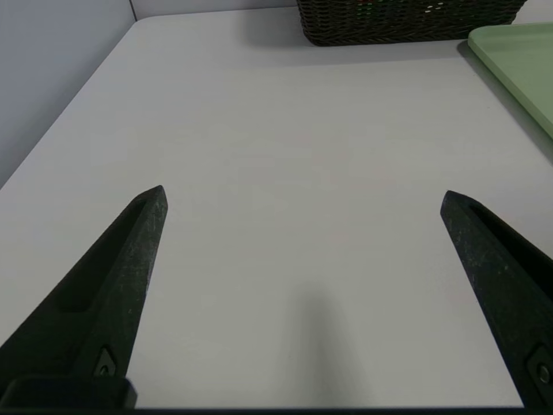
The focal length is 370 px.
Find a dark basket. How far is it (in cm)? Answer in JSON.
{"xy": [342, 22], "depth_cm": 41.0}
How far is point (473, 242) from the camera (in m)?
0.10
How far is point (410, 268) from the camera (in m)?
0.21
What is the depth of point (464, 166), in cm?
26.8
